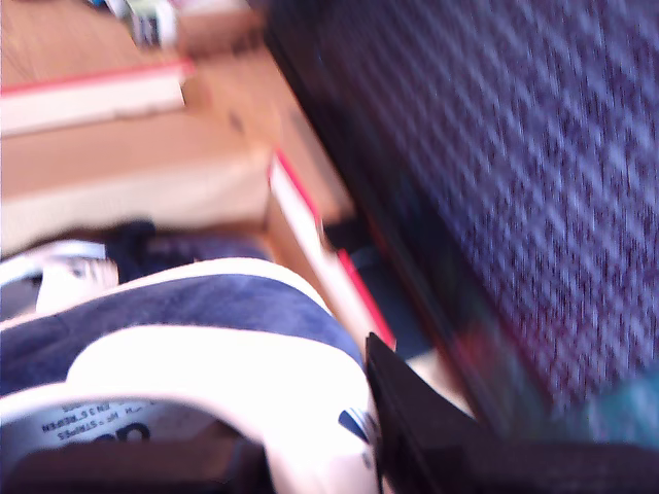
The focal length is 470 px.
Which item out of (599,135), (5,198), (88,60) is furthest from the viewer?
(88,60)

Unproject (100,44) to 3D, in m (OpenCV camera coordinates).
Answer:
(-0.295, -0.254, 0.590)

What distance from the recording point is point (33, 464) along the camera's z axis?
54 millimetres

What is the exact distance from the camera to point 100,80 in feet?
1.65

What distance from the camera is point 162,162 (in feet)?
1.29

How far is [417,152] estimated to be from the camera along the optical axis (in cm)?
34.8

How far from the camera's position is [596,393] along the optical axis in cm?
26.8

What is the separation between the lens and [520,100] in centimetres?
27.0

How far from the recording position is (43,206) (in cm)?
35.3

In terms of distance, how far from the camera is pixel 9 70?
531 mm

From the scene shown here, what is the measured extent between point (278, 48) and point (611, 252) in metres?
0.38

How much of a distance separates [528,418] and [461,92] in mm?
217

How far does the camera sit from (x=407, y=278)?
38.5cm

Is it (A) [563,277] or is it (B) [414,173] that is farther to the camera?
(B) [414,173]

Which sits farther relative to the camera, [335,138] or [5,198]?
[335,138]

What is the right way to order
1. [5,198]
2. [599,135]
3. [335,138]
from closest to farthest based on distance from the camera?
[599,135]
[5,198]
[335,138]

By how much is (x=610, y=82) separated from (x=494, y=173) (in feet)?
0.26

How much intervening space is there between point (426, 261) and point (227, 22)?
0.44 meters

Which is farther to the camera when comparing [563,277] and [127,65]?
[127,65]

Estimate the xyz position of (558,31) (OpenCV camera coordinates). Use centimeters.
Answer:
(11.7, -11.3, 24.7)

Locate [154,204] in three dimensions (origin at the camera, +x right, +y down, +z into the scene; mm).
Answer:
(-156, -37, 407)

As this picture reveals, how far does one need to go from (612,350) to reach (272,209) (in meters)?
0.31

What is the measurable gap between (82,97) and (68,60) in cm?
10.4
